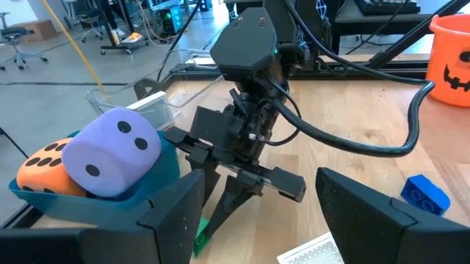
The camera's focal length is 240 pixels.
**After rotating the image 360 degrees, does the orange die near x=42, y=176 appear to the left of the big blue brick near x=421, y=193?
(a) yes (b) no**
a

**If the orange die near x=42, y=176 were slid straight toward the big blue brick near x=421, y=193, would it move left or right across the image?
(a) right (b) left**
a

